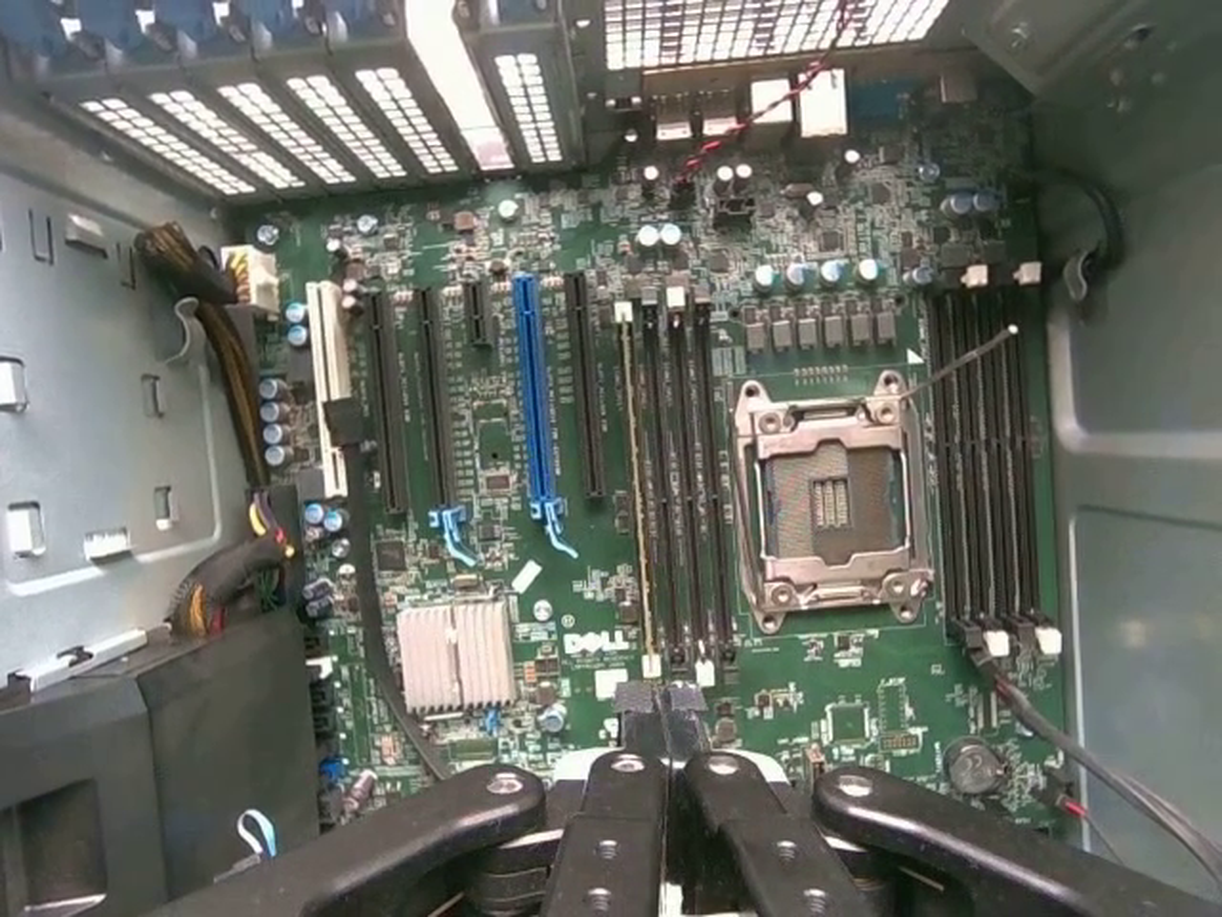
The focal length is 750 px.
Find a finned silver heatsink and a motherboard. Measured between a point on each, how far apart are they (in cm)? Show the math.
Finned silver heatsink: at (451, 644), depth ≈ 30.9 cm
Motherboard: at (676, 447), depth ≈ 30.9 cm
Offset in the image plane ≈ 12.3 cm
Depth offset = 30.9 − 30.9 = 0.0 cm
Straight-line distance = √(offset in the image plane² + depth offset²) = √(12.3² + 0.0²) = 12.3 cm
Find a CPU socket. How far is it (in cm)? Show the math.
Position in the image: (833, 526)
Edge pixels: (823, 400), (838, 606)
Span in pixels = √((838 − 823)² + (606 − 400)²) = 207 px
Actual span ≈ 8.4 cm
Distance from the camera = focal length × actual span / span in pixels = 750 × 8.4 / 207 = 30.4 cm
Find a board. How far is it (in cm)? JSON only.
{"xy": [850, 686], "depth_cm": 31.3}
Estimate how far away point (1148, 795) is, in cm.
23.4
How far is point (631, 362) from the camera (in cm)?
30.8
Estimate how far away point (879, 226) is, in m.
0.305
